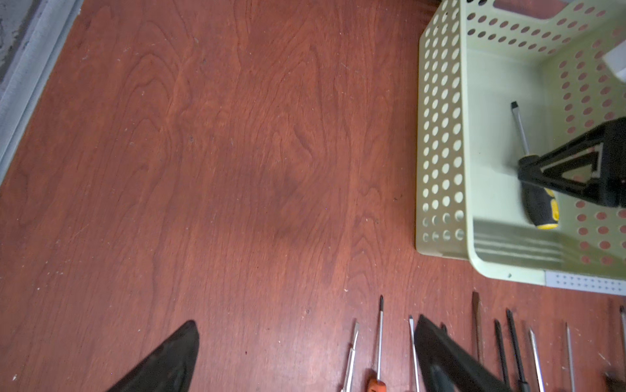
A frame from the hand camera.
The black-and-yellow screwdriver at pixel 538,198 lies to the gripper's right.
For the fingers to line up with the pale green perforated bin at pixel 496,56, the hand should shift 26.4 centimeters right.
The TCP, moving up or down in the tool frame to center on the pale green perforated bin, needs to go 11.6 centimeters up.
